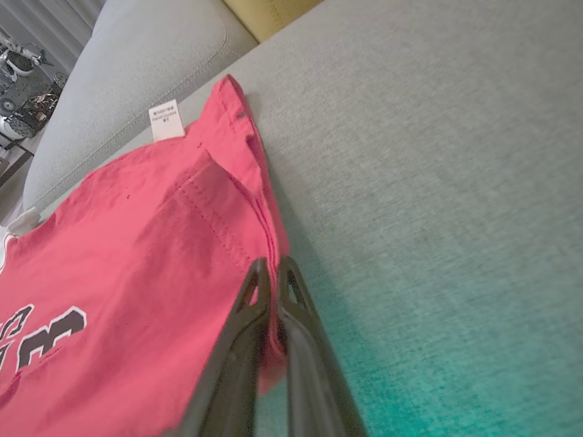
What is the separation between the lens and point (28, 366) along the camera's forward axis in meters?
0.168

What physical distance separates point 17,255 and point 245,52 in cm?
43.3

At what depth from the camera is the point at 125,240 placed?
0.633ft

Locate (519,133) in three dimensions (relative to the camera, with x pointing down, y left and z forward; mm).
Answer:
(-35, -93, 130)

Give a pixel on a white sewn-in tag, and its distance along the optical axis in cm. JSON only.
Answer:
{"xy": [166, 119], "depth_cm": 24.8}

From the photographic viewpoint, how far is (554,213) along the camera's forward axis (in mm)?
109

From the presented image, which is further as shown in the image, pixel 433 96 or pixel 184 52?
pixel 184 52

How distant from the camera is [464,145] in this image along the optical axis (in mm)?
137

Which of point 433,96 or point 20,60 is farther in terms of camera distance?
point 20,60

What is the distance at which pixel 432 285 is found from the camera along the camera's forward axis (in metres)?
0.112

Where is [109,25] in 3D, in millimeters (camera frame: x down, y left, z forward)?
(-650, 609, 995)

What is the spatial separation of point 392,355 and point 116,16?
132.1 cm

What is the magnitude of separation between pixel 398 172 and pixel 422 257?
0.044 meters

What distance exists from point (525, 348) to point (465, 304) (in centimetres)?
2.0

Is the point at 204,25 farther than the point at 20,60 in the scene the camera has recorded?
No

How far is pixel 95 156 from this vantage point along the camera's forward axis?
0.505 m

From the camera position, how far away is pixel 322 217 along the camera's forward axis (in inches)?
5.74

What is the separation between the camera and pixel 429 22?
19.6 cm
